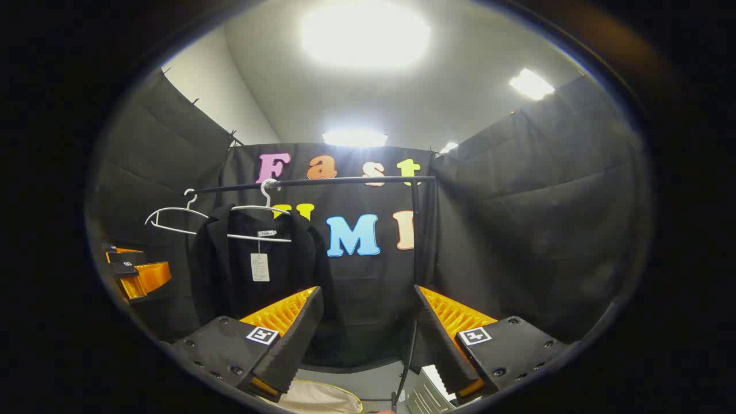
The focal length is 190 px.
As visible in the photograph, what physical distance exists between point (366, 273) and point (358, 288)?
119mm

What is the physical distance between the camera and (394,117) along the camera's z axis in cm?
246.8

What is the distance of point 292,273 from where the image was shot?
489 mm

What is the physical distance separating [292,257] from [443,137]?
3297mm

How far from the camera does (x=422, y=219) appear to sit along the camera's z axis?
50.00 inches

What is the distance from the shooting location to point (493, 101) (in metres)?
1.796

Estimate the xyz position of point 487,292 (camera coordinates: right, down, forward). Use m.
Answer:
(0.584, 0.456, 0.685)

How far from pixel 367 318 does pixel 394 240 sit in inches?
24.63

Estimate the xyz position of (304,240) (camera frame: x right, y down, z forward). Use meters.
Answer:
(-0.189, 0.094, 0.506)

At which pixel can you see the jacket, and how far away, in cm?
(253, 264), 42.7 cm

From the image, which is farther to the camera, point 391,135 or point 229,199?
point 391,135

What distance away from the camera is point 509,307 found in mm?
537

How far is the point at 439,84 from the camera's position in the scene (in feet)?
5.637

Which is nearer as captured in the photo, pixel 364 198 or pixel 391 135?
pixel 364 198

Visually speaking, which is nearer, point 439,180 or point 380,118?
point 439,180

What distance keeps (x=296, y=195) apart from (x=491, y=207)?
1240 millimetres

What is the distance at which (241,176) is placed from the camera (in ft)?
3.951

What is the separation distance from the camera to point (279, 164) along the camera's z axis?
1.309 meters

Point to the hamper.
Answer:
(322,399)
